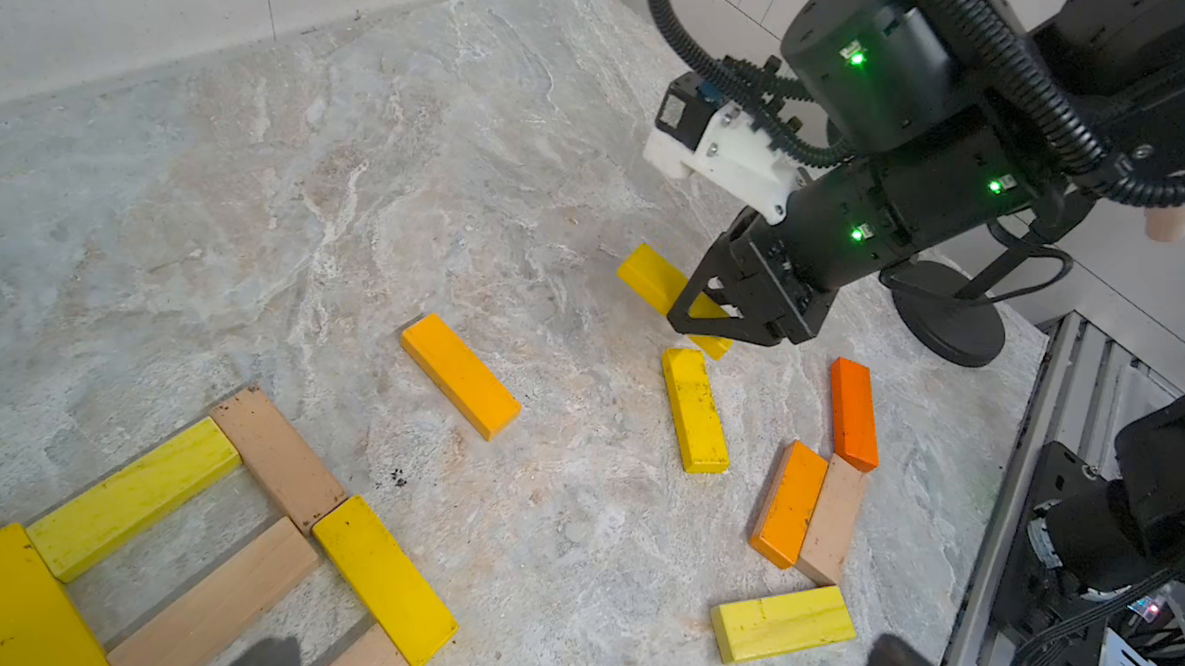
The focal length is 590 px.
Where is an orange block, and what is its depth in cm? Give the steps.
Position in the image: (788, 509)
Edges: (770, 560), (808, 448)
Size in pixels = √((808 - 770)² + (560 - 448)²) = 118 px
Real size ≈ 8.5 cm
Distance = focal length × real size / size in pixels = 590 × 8.5 / 118 = 42.5 cm
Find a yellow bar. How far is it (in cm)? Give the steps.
Position in the image: (350, 531)
Edges: (334, 510), (438, 650)
Size in pixels = √((438 - 334)² + (650 - 510)²) = 174 px
Real size ≈ 8.8 cm
Distance = focal length × real size / size in pixels = 590 × 8.8 / 174 = 29.8 cm
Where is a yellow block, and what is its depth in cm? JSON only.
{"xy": [134, 499], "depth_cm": 29.9}
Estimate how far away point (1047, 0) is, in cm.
56.1
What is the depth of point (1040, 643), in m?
0.387
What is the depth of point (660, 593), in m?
0.356
